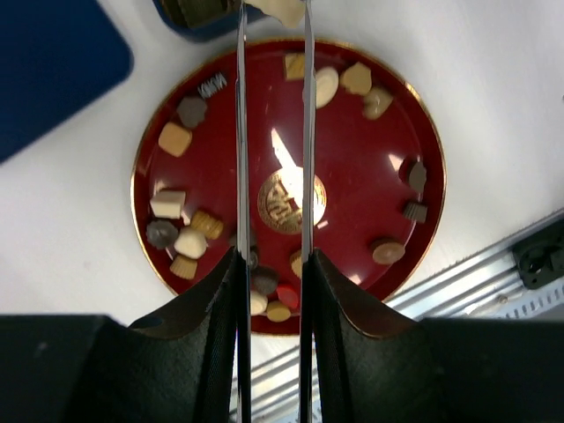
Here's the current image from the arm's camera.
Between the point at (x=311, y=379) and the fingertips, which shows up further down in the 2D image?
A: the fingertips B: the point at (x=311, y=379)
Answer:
B: the point at (x=311, y=379)
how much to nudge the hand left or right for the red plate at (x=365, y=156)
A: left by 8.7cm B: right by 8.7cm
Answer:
B: right by 8.7cm
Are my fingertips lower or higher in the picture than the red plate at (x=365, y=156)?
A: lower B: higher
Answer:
A: lower
